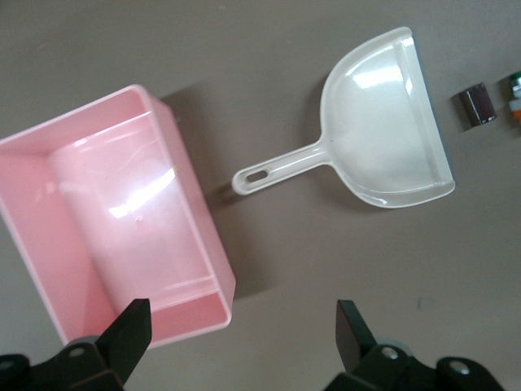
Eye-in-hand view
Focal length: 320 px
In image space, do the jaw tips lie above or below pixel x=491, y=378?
above
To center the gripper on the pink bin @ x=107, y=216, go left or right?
left
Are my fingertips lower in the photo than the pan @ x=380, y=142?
yes
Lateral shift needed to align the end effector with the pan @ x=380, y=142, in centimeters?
right: 18.0 cm
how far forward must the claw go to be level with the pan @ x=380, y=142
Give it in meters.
about 0.303 m
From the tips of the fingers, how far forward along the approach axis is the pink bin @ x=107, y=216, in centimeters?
about 34.1 cm
